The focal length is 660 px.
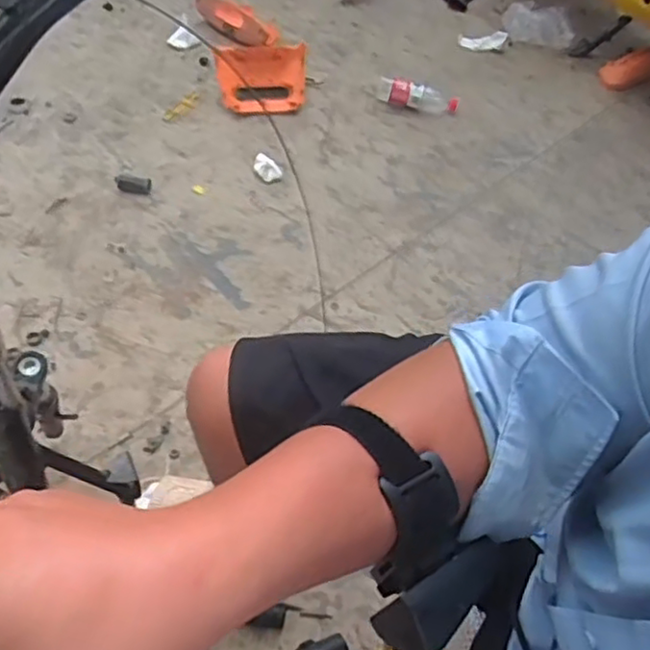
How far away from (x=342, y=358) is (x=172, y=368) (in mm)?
743

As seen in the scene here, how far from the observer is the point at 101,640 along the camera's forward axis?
0.699 ft

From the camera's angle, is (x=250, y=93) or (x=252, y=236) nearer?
(x=252, y=236)

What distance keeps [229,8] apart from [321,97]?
42.7 centimetres

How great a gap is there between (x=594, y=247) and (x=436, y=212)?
36.8cm

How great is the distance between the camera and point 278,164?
1.637 meters

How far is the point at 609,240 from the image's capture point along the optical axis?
1.490 m

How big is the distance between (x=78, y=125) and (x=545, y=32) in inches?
61.00

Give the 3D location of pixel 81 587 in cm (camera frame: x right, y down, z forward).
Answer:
(-8.1, 8.7, 21.9)

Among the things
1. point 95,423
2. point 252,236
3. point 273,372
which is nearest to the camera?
point 273,372

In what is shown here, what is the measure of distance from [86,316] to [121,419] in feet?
0.879

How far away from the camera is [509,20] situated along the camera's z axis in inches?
87.04

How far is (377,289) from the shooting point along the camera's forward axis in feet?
4.575

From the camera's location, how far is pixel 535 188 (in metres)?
1.688

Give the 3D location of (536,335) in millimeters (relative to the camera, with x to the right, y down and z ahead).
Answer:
(105, 5, 328)

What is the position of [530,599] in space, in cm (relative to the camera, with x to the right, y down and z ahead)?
(15.1, 20.3, 48.5)

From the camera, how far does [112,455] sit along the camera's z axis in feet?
3.697

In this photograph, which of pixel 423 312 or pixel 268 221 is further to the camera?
pixel 268 221

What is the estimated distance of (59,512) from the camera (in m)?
0.245

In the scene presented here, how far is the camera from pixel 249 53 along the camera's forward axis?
1.823 metres

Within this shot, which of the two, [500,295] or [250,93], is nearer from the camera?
[500,295]

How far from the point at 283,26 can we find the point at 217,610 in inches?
84.15

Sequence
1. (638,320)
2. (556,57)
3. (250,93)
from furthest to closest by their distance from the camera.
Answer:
1. (556,57)
2. (250,93)
3. (638,320)
